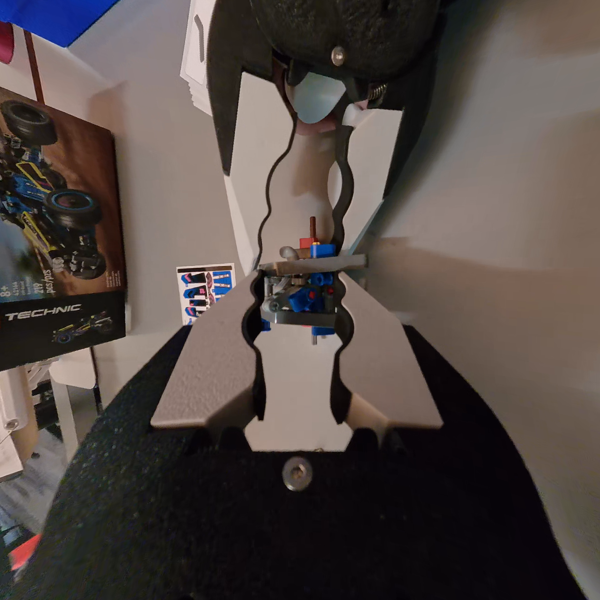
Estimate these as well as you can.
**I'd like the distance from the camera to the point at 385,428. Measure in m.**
0.063 metres

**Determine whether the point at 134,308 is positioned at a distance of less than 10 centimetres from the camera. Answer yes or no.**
no

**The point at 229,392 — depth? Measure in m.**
0.070 metres

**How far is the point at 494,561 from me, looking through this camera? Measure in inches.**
1.6 inches

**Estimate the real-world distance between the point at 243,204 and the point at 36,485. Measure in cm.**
427.1 centimetres

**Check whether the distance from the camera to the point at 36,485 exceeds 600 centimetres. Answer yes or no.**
no

